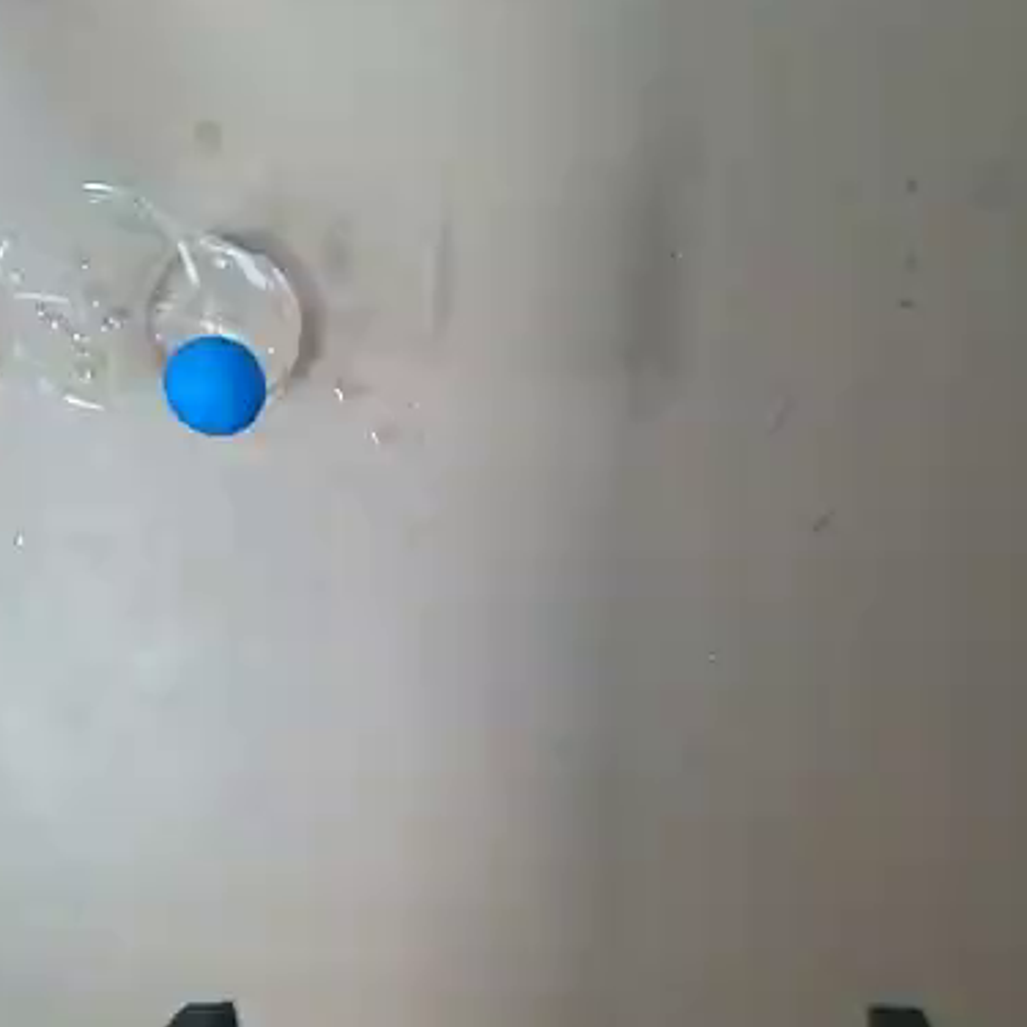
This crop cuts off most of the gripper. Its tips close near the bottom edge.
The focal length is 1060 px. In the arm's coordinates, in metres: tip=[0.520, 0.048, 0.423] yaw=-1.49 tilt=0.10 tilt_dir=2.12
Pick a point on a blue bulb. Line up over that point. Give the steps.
Blue bulb: at (217, 387)
Where the gripper would land: (676, 621)
Gap right in the image ≈ -0.149 m
Gap up in the image ≈ 0.110 m
Image right, in the arm's axes = (cos(yaw), sin(yaw)) = (cos(-1.49), sin(-1.49)) = (0.081, -0.997)
Image up, in the arm's axes = (-sin(yaw), cos(yaw)) = (0.997, 0.081)
Move = gap right × image right + gap up × image up = -0.149 × (0.081, -0.997) + 0.110 × (0.997, 0.081) = (0.098, 0.157) m
New position = tip + move = (0.520, 0.048) + (0.098, 0.157) = (0.618, 0.205) m
Length of the move = √(0.098² + 0.157²) = 0.185 m
Lined up before the move (within 0.02 m)? 0.185 ≥ 0.02, so no
